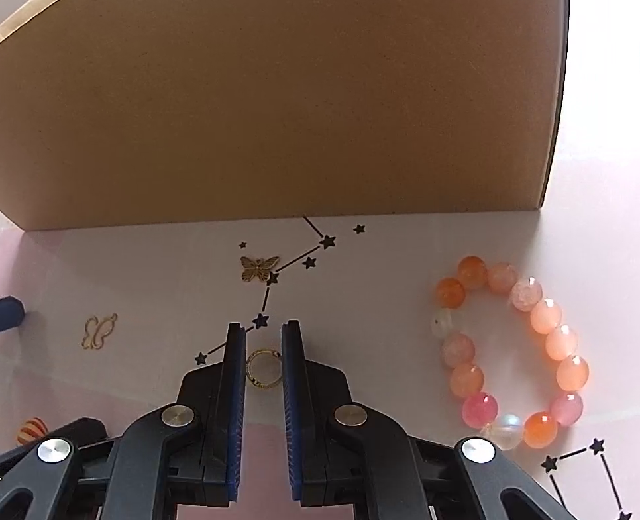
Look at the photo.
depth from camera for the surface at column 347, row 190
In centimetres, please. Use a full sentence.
The surface at column 347, row 190 is at a depth of 14.8 cm.
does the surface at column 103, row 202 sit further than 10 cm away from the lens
yep
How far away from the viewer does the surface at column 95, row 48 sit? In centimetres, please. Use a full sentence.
The surface at column 95, row 48 appears at a camera distance of 9.8 cm.
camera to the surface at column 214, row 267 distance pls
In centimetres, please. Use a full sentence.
The surface at column 214, row 267 appears at a camera distance of 17.1 cm.
